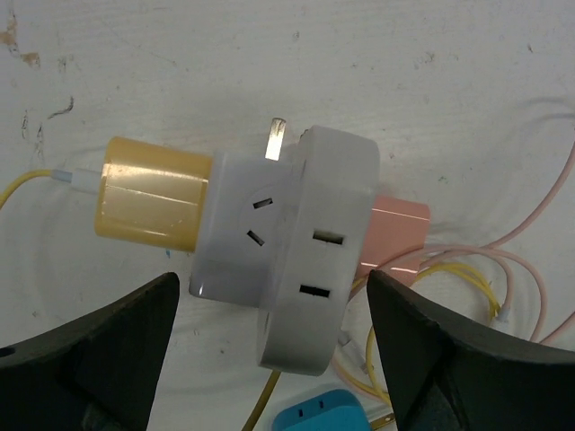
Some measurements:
Prompt: How far from pixel 408,209 is pixel 132,71?
A) 8.5 centimetres B) 15.5 centimetres
Response: B

Prompt: How far does the camera sit from pixel 300,81?
A) 18.7 centimetres B) 36.7 centimetres C) 141.2 centimetres D) 72.0 centimetres
Response: A

Prompt: Pick the nearer of pixel 214,48 and pixel 211,282.
A) pixel 214,48 B) pixel 211,282
Response: B

Prompt: How far off is pixel 101,369 from whoever took this picture?
A) 33.9 centimetres B) 17.1 centimetres C) 8.6 centimetres
Response: C

